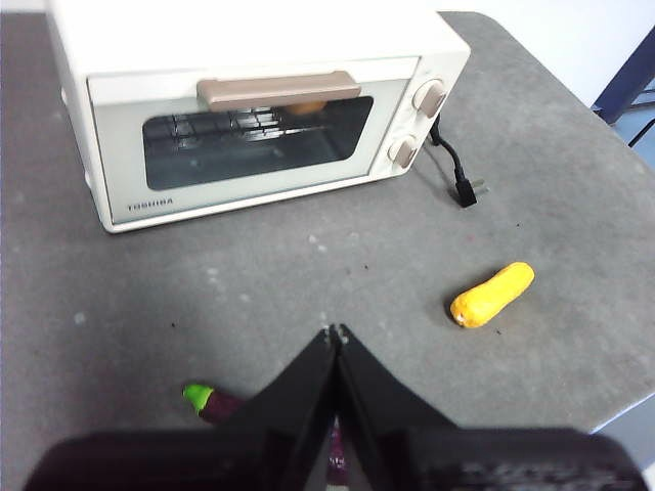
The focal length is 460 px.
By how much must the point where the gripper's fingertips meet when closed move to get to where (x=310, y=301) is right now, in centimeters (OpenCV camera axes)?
(-2.7, 2.8, 36.4)

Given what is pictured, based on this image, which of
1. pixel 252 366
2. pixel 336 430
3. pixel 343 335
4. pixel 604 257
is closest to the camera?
pixel 343 335

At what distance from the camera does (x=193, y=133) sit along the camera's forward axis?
0.395 m

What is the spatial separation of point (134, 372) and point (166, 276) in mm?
100

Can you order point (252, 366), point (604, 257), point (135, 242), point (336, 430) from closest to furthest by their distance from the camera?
point (336, 430) → point (252, 366) → point (135, 242) → point (604, 257)

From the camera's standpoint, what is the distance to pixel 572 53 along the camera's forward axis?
1.359m

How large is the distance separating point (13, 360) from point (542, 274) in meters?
0.573

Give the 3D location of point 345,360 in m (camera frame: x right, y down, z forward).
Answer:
(0.002, 0.026, 0.106)

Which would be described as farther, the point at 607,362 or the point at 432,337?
the point at 607,362

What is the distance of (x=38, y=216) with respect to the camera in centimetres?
46.7

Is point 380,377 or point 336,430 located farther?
point 336,430

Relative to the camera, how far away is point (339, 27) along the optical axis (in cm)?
41.8

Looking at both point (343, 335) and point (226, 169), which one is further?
point (226, 169)

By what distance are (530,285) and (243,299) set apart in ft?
1.156

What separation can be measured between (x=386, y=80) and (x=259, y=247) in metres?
0.218

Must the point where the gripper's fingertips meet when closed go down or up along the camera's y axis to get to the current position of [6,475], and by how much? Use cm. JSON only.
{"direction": "down", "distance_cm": 13.8}

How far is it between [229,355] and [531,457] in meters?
0.405

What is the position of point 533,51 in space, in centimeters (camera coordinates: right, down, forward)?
(53.8, -52.9, 126.8)

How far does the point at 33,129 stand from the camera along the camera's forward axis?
1.735ft

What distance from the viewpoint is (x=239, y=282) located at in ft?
1.572

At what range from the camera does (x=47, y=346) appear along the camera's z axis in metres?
0.397

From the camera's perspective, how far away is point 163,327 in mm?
431

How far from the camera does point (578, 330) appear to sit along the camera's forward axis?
55.4 cm

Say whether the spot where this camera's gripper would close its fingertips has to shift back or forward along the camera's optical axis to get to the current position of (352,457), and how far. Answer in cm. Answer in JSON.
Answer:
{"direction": "back", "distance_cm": 2.5}

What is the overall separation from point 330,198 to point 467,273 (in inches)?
7.52

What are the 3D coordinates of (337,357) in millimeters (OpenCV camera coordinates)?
(0, 26, 109)

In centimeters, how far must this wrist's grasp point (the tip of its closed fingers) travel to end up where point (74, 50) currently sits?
30.4
